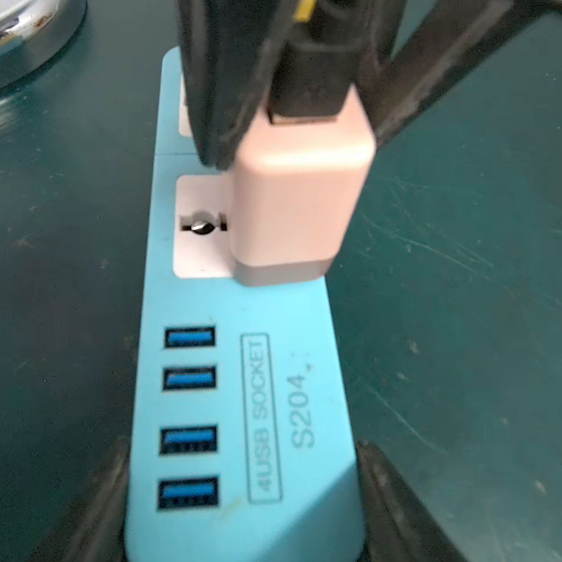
How far must the jaws travel forward to reach the level of the pink adapter seen at (298, 195) in metres? Tell me briefly.
About 0.009 m, forward only.

How far does the light-blue power strip seen at (237, 417) sit from the gripper fingertips in metres? Tell me briefly.
Looks like 0.021 m.

Looking at the image, how far left or right of the fingertips is the pink adapter seen at (298, 195) in metres? Tell me briefly.
Approximately 0.010 m to the right.

